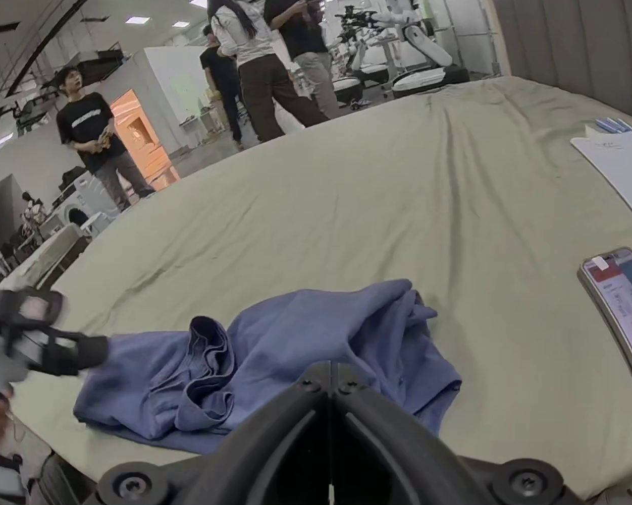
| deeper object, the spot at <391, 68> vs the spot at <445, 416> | spot at <391, 68> |
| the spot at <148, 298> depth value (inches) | 17.2 |
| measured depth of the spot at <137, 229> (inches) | 33.5 |
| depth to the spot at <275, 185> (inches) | 24.5 |
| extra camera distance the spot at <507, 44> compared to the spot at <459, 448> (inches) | 22.4 |
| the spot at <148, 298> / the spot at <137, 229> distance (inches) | 21.4 |
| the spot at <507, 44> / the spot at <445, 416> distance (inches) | 47.1 |
